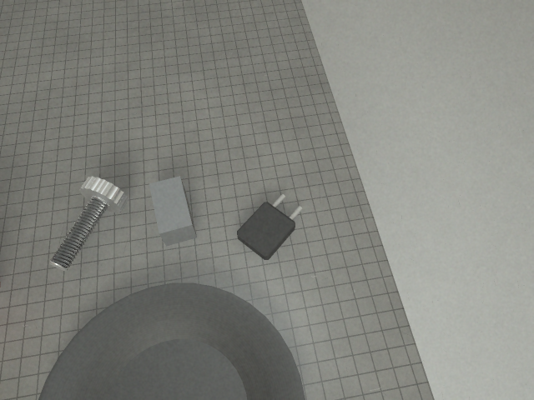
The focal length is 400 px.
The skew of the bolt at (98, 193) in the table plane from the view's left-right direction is 69 degrees.
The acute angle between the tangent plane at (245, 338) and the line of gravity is 69 degrees.
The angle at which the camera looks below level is 62 degrees.
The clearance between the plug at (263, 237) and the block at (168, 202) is 1.4 inches.
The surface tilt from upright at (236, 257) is 90 degrees.
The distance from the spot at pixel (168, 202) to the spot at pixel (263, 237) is 3.3 inches.
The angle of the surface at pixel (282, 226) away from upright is 90 degrees.
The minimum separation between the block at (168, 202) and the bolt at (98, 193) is 0.8 inches.
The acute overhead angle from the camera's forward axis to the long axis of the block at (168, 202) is 18 degrees.
